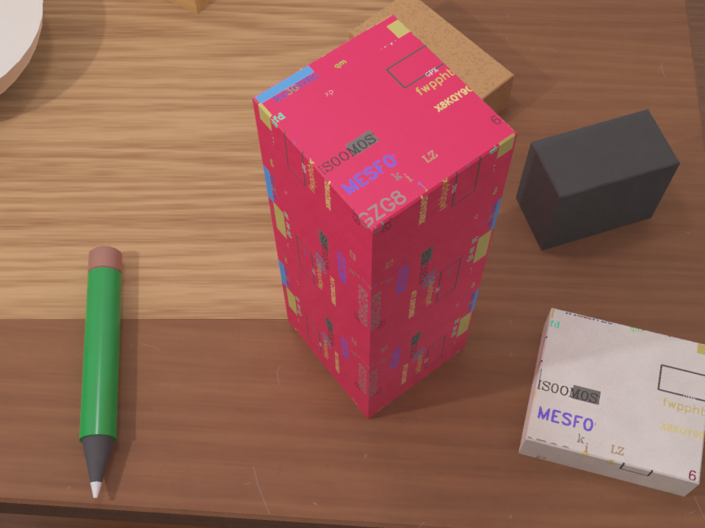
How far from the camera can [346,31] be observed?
621mm

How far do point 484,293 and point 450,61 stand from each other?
0.473 ft

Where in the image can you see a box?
(617, 402)

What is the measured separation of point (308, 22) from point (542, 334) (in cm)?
26.2

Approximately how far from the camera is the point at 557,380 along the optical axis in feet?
1.575

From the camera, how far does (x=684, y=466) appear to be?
18.07 inches

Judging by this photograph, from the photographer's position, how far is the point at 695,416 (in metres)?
0.471

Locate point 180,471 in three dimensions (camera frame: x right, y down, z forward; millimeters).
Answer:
(-88, 106, 485)

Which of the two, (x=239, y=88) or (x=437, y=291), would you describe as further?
(x=239, y=88)

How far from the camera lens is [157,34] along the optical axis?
622mm

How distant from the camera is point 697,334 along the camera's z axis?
519mm

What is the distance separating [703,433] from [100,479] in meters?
0.299

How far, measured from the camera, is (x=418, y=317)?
425 millimetres

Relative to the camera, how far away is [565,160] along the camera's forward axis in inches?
19.79

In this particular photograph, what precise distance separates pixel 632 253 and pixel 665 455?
129 millimetres

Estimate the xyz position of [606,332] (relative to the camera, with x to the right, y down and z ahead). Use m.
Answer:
(0.132, 0.036, 0.492)

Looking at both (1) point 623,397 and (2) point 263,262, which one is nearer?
(1) point 623,397

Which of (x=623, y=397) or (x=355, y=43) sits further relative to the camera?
(x=623, y=397)
